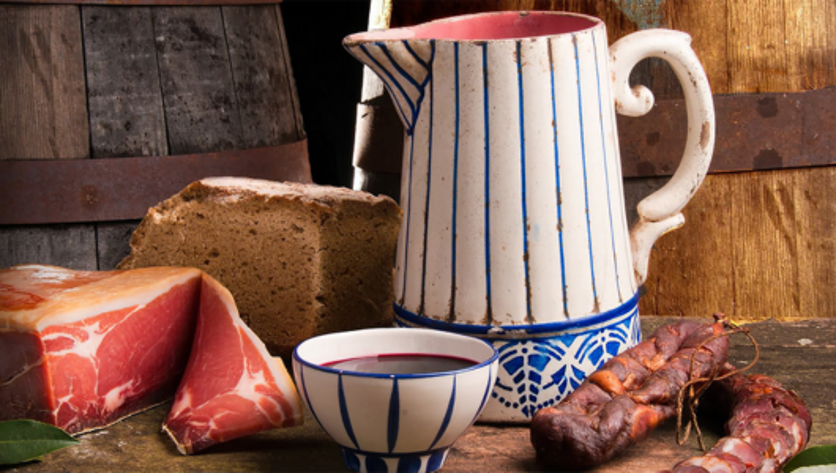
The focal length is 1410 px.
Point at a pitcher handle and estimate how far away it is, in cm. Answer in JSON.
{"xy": [696, 144], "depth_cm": 84.0}
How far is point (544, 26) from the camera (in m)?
0.868
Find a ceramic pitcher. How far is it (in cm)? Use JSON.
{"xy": [527, 188], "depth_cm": 79.7}
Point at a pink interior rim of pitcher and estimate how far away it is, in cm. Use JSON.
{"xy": [488, 27], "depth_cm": 87.6}
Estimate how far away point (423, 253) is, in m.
0.825
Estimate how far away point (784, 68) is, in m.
0.966
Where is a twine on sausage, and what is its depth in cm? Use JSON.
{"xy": [704, 383], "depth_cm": 79.7}
